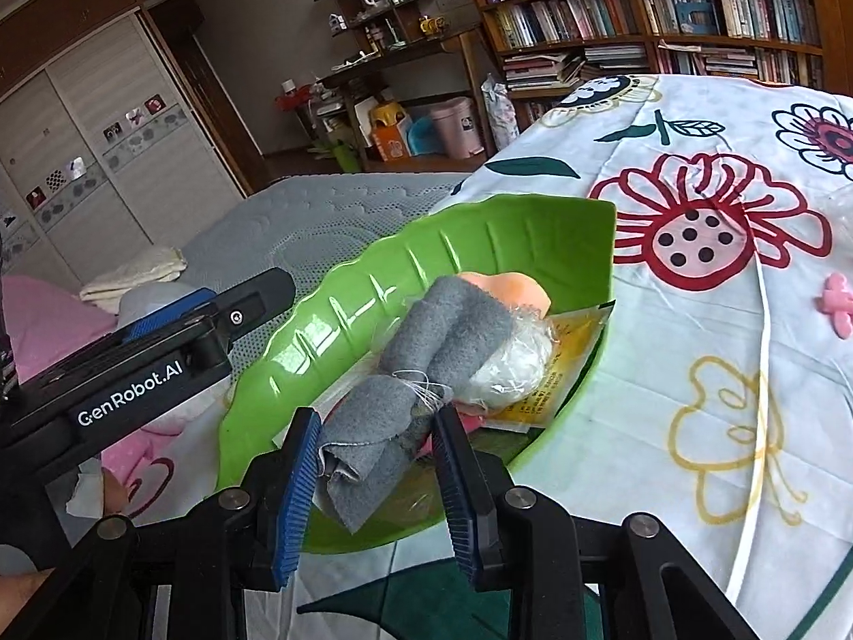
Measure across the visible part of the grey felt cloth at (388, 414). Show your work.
Actual size ≈ 8.2 cm
Edges: (327, 495), (483, 291)
Apparent size = sqrt((483 - 327)^2 + (495 - 291)^2) = 257 px
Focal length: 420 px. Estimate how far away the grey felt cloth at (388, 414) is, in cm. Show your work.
Depth = focal length * actual size / apparent size = 420 * 8.2 / 257 = 13.4 cm
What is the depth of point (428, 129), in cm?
249.2
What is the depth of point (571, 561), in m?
0.06
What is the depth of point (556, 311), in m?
0.21
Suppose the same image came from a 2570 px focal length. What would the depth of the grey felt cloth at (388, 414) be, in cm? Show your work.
Depth = focal length * actual size / apparent size = 2570 * 8.2 / 257 = 82.0 cm
